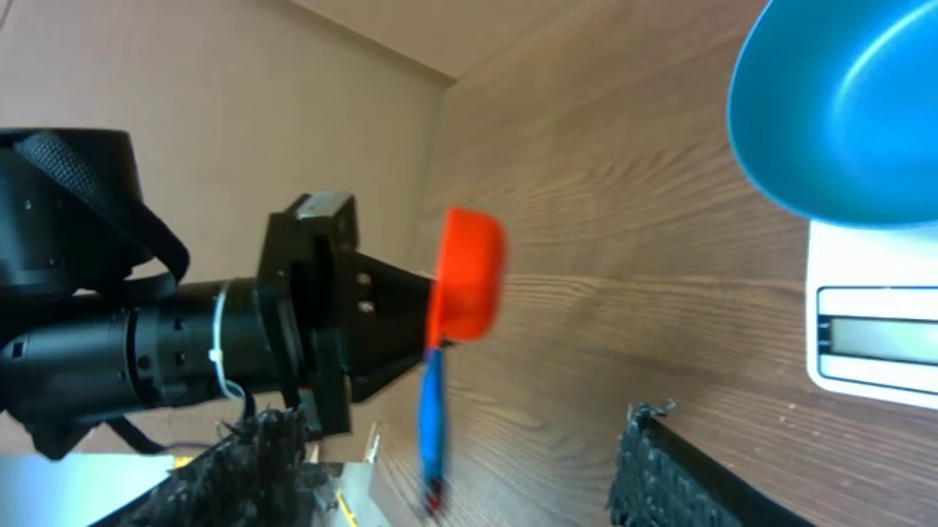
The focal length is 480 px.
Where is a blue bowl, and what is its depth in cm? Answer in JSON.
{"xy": [831, 117], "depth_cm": 27.8}
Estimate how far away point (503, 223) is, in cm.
66.1
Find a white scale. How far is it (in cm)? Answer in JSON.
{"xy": [871, 292], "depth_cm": 26.5}
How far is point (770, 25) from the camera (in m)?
0.268
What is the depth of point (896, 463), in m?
0.259
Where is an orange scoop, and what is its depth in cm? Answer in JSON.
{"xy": [466, 287], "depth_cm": 20.3}
